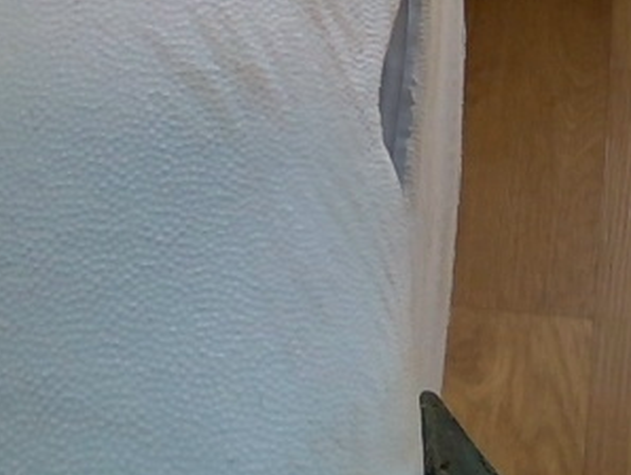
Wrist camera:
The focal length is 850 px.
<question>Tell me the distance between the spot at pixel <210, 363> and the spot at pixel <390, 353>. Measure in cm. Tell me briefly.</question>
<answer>Best guess: 1.8 cm.</answer>
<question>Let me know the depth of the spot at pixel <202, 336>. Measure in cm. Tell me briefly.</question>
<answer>Roughly 6.5 cm.</answer>
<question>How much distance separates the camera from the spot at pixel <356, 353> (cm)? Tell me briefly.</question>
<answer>7.2 cm, roughly.</answer>
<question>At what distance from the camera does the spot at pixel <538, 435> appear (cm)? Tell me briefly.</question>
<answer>About 51.7 cm from the camera.</answer>
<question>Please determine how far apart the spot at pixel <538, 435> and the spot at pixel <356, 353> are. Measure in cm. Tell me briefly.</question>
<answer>My estimate is 47.8 cm.</answer>
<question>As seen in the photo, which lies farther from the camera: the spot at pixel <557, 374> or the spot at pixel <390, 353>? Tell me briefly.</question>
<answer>It would be the spot at pixel <557, 374>.</answer>
